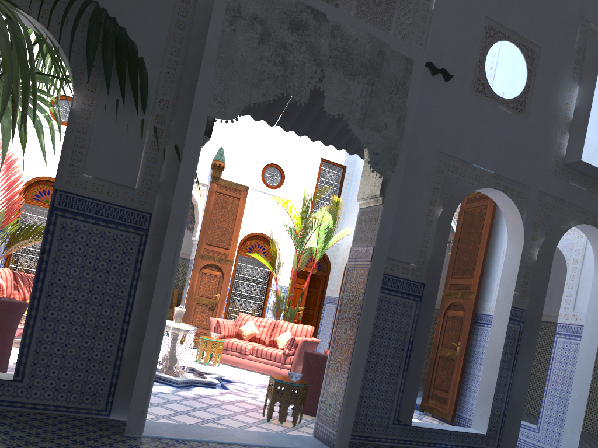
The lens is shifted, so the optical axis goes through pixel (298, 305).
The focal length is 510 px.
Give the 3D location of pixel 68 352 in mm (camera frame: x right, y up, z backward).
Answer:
(-1168, -240, -2593)

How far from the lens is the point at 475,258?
17.4 feet

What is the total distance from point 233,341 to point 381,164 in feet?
13.2

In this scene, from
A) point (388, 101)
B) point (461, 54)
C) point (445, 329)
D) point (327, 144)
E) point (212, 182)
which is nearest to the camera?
point (388, 101)

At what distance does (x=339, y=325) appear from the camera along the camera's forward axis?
3154 millimetres

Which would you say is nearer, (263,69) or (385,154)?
(263,69)

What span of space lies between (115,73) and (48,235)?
892 millimetres

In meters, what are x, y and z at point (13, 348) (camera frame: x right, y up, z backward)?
(-2.60, -0.40, -4.66)

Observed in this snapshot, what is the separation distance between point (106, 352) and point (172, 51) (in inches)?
64.0

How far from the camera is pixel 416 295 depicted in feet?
11.3

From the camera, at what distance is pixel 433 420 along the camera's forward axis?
5.40 m

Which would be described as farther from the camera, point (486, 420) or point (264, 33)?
point (486, 420)

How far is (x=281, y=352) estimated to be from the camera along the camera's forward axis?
627 cm

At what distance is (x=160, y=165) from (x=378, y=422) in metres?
2.08

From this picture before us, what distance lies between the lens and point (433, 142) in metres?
3.39

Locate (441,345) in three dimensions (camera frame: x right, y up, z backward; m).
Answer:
(1.56, -0.44, -5.59)

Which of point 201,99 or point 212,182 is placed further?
point 212,182

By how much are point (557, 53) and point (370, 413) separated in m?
2.99

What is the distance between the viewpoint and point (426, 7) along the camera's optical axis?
10.9ft

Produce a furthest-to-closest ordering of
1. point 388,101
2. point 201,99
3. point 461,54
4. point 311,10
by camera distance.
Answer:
point 461,54 → point 388,101 → point 311,10 → point 201,99

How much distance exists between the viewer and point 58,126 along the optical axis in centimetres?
357

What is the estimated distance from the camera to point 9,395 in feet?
8.20

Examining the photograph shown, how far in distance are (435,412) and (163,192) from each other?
387cm
